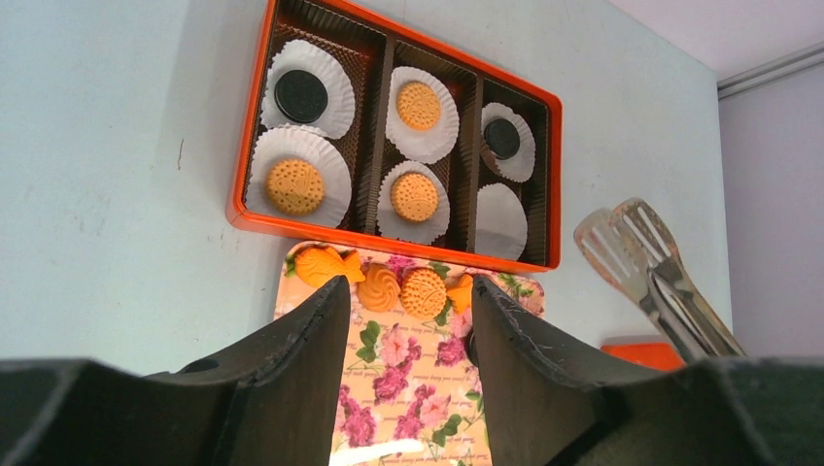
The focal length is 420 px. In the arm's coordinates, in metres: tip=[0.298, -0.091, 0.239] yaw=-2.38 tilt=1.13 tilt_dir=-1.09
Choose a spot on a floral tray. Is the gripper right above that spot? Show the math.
Floral tray: pixel (410, 400)
Spot straight below the gripper: (274, 298)
Error right in the image ≈ 0.127 m
Error up in the image ≈ -0.094 m
Image right, in the arm's axes = (cos(yaw), sin(yaw)) = (cos(-2.38), sin(-2.38)) = (-0.724, -0.690)
Image up, in the arm's axes = (-sin(yaw), cos(yaw)) = (0.690, -0.724)
Move = error right · image right + error up · image up = 0.127 · (-0.724, -0.690) + (-0.094) · (0.690, -0.724) = (-0.157, -0.020) m
Target = tip + move = (0.298, -0.091) + (-0.157, -0.020) = (0.141, -0.111) m
Length of the move = √((-0.157)² + (-0.020)²) = 0.158 m
Lined up (within 0.02 m)? 0.158 ≥ 0.02, so no
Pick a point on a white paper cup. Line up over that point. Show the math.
White paper cup: pixel (301, 57)
Spot straight below the gripper: (274, 298)
Error right in the image ≈ 0.009 m
Error up in the image ≈ 0.211 m
Image right, in the arm's axes = (cos(yaw), sin(yaw)) = (cos(-2.38), sin(-2.38)) = (-0.724, -0.690)
Image up, in the arm's axes = (-sin(yaw), cos(yaw)) = (0.690, -0.724)
Move = error right · image right + error up · image up = 0.009 · (-0.724, -0.690) + 0.211 · (0.690, -0.724) = (0.139, -0.159) m
Target = tip + move = (0.298, -0.091) + (0.139, -0.159) = (0.437, -0.250) m
Length of the move = √(0.139² + (-0.159)²) = 0.211 m
Lined up before the move (within 0.02 m)? 0.211 ≥ 0.02, so no
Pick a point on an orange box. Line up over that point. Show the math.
Orange box: pixel (373, 44)
Spot straight below the gripper: (274, 298)
Error right in the image ≈ 0.071 m
Error up in the image ≈ 0.235 m
Image right, in the arm's axes = (cos(yaw), sin(yaw)) = (cos(-2.38), sin(-2.38)) = (-0.724, -0.690)
Image up, in the arm's axes = (-sin(yaw), cos(yaw)) = (0.690, -0.724)
Move = error right · image right + error up · image up = 0.071 · (-0.724, -0.690) + 0.235 · (0.690, -0.724) = (0.111, -0.219) m
Target = tip + move = (0.298, -0.091) + (0.111, -0.219) = (0.409, -0.310) m
Length of the move = √(0.111² + (-0.219)²) = 0.246 m
Lined up before the move (within 0.02 m)? 0.246 ≥ 0.02, so no
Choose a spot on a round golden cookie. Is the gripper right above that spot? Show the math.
Round golden cookie: pixel (419, 106)
Spot straight below the gripper: (274, 298)
Error right in the image ≈ 0.129 m
Error up in the image ≈ 0.193 m
Image right, in the arm's axes = (cos(yaw), sin(yaw)) = (cos(-2.38), sin(-2.38)) = (-0.724, -0.690)
Image up, in the arm's axes = (-sin(yaw), cos(yaw)) = (0.690, -0.724)
Move = error right · image right + error up · image up = 0.129 · (-0.724, -0.690) + 0.193 · (0.690, -0.724) = (0.040, -0.229) m
Target = tip + move = (0.298, -0.091) + (0.040, -0.229) = (0.338, -0.320) m
Length of the move = √(0.040² + (-0.229)²) = 0.232 m
Lined up (within 0.02 m)? 0.232 ≥ 0.02, so no
